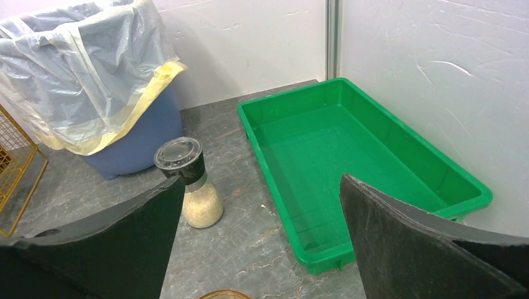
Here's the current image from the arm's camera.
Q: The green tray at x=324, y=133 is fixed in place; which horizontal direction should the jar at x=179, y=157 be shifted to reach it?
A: right
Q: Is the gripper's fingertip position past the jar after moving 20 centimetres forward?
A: yes
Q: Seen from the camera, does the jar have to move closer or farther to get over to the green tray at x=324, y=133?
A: farther
